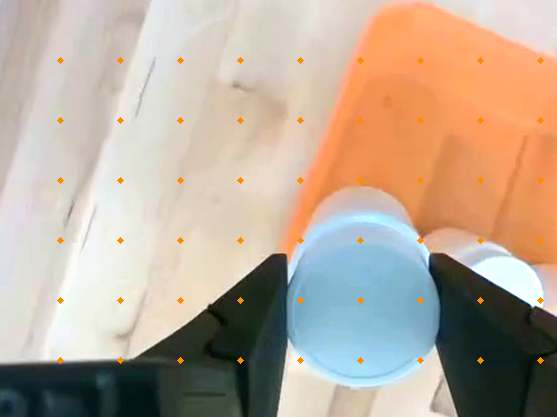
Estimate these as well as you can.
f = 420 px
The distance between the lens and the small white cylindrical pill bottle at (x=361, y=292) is 3.7 in.
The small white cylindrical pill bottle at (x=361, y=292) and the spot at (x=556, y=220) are 7.7 in apart.
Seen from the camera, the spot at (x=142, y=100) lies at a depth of 9.5 in.
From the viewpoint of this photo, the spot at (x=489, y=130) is 9.0 in away.
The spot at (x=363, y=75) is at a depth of 9.1 in.
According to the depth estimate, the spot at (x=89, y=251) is 9.8 in from the camera.
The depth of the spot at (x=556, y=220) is 9.0 in.
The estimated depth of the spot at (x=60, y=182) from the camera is 9.7 in.
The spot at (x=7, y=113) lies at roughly 9.7 in from the camera.
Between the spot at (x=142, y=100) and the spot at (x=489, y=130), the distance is 7.6 in.
